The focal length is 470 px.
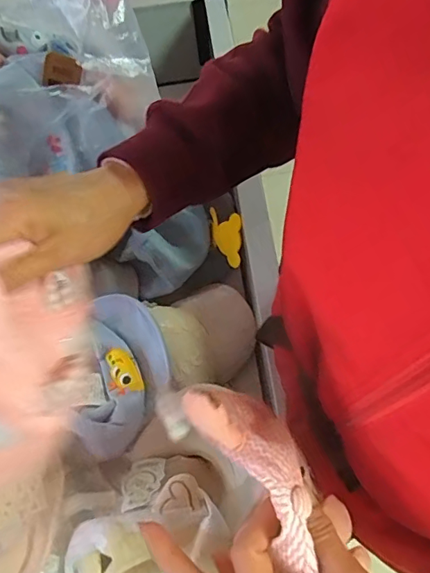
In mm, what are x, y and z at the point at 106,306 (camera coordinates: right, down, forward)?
(-122, 22, 537)

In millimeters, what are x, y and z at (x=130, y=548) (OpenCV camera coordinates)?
(-73, 227, 423)

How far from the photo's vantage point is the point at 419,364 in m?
0.200

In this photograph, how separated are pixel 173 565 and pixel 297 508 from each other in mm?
84

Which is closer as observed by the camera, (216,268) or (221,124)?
(221,124)

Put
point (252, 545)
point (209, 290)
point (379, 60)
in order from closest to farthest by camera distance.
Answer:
point (379, 60) → point (252, 545) → point (209, 290)

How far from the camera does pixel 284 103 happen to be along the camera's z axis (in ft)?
1.171

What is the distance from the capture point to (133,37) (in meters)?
0.461

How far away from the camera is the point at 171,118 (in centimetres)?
32.6

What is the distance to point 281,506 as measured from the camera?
0.794 feet

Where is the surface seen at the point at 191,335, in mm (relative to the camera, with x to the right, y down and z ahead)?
(-27, 58, 566)

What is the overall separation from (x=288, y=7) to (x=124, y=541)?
0.444 m

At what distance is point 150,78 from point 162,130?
0.188 metres

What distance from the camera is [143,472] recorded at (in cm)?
50.1

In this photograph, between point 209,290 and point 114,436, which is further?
point 209,290

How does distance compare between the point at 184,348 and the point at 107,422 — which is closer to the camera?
the point at 107,422

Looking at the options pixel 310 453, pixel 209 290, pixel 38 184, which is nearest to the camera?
pixel 38 184

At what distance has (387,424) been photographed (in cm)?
23.4

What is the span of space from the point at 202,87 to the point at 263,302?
30.9 cm

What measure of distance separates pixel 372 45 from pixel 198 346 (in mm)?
412

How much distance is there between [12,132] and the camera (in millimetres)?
461

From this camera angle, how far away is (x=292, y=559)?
9.53 inches

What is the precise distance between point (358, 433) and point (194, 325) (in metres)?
0.327
